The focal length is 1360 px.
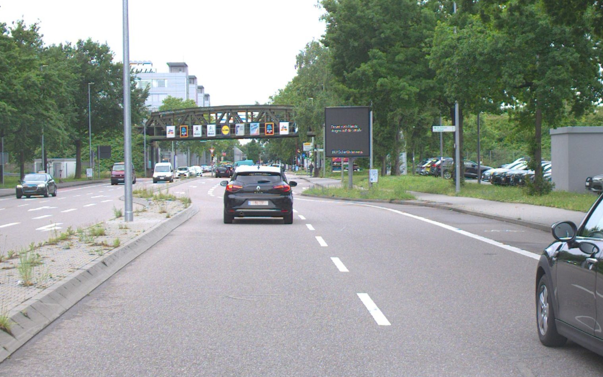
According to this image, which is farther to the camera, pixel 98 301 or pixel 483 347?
pixel 98 301

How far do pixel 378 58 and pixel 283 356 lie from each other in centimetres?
5785

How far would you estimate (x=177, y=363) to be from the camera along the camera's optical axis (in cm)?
1035

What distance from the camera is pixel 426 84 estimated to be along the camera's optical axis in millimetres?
65283

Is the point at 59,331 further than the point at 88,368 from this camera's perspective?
Yes

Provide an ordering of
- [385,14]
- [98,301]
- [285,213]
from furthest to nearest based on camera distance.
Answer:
1. [385,14]
2. [285,213]
3. [98,301]

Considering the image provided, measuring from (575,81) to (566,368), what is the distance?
37331 millimetres

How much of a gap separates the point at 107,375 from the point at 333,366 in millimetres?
1692

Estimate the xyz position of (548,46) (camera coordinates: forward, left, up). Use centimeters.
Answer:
(4729, -858, 490)

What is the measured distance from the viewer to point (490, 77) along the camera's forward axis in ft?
158

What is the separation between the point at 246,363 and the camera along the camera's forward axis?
409 inches

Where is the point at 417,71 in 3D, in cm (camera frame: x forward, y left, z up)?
(6606, -562, 562)

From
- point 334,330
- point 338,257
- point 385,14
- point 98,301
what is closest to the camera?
point 334,330

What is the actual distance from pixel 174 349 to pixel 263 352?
73 centimetres

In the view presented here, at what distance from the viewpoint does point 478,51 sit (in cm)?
4794

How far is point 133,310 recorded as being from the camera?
45.5 feet

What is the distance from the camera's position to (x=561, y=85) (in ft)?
153

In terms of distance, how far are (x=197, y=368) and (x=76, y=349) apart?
135cm

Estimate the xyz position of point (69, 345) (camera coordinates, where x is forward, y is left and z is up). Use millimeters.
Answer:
(11157, 1896, -1271)

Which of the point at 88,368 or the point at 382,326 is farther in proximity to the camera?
the point at 382,326

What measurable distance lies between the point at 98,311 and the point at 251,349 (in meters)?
3.05

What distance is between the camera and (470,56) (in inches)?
1929

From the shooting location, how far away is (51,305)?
508 inches
